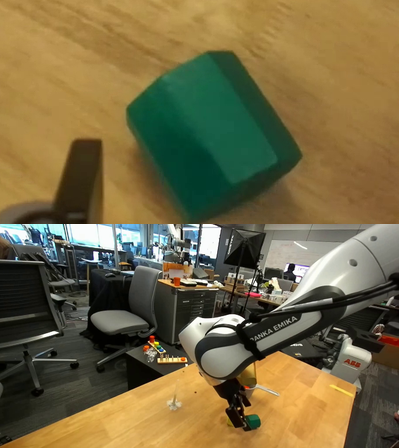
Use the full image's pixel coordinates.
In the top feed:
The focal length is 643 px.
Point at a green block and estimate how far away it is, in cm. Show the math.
Pixel: (214, 137)
Opposite edges: (153, 168), (267, 100)
Size in the image = √((267 − 153)² + (168 − 100)²) = 133 px
Actual size ≈ 3.7 cm
Distance = focal length × actual size / size in the image = 643 × 3.7 / 133 = 17.9 cm
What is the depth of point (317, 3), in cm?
22.9
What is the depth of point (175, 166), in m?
0.18
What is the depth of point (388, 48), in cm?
22.2
